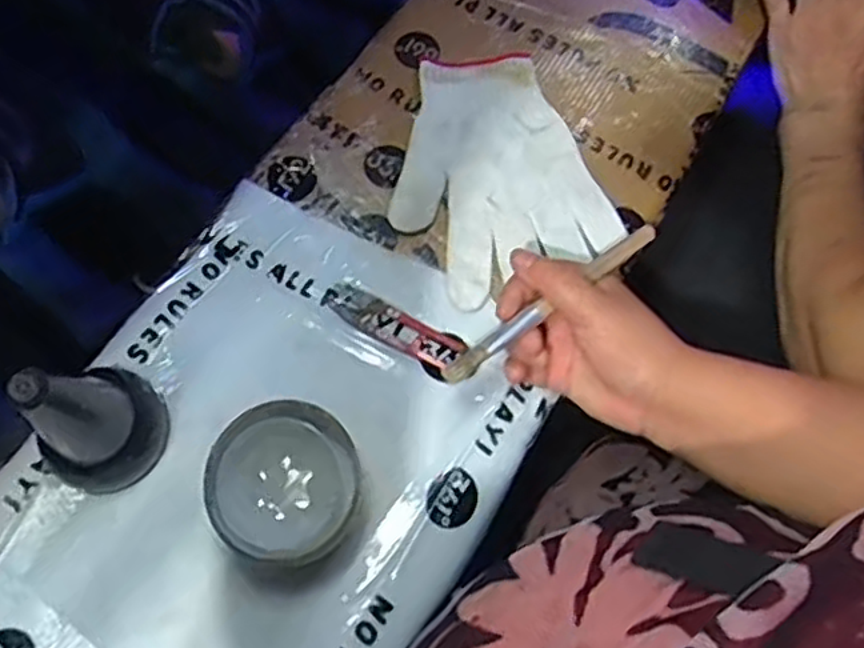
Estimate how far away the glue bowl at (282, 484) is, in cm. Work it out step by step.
Opposite edges: (282, 400), (282, 568)
Real span ≈ 9.2 cm
Span in the image = 568 − 400 = 168 px
Focal length ≈ 790 px
Distance = focal length × real span / span in the image = 790 × 9.2 / 168 = 43.3 cm
